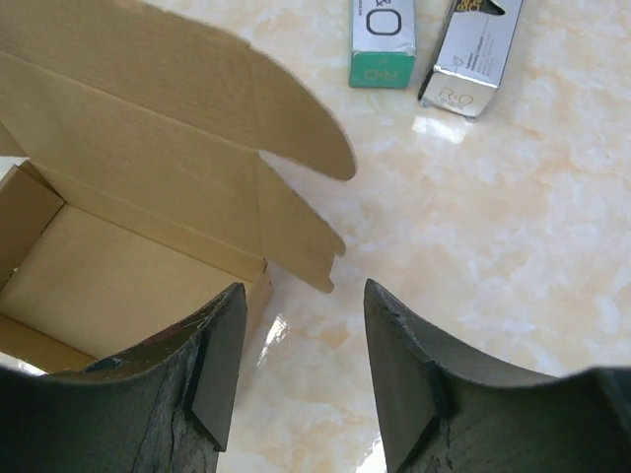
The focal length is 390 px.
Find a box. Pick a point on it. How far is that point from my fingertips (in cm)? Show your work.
Where the fingertips would meet: at (305, 292), depth ≈ 14.9 cm
Box: at (463, 79), depth ≈ 27.0 cm
Ahead = object depth − fingertip depth = 27.0 − 14.9 = 12.1 cm
Right of the fingertips ≈ 10.8 cm
Down from the fingertips ≈ -13.3 cm
Straight-line distance = √(ahead² + right² + down²) = √(12.1² + 10.8² + (-13.3)²) = 21.0 cm
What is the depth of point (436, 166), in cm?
29.5
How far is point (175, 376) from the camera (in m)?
0.07
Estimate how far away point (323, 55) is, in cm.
32.5
